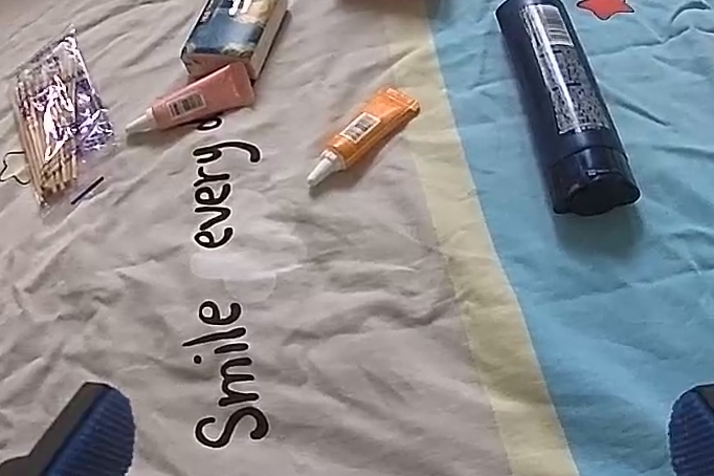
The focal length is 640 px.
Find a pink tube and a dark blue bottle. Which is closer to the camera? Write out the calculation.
Pink tube: at (225, 90), depth ≈ 34.5 cm
Dark blue bottle: at (580, 151), depth ≈ 29.1 cm
Compare the depths: 29.1 < 34.5
Closer to the camera: dark blue bottle
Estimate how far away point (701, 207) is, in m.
0.299
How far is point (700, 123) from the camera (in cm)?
32.7
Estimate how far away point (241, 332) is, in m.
0.282
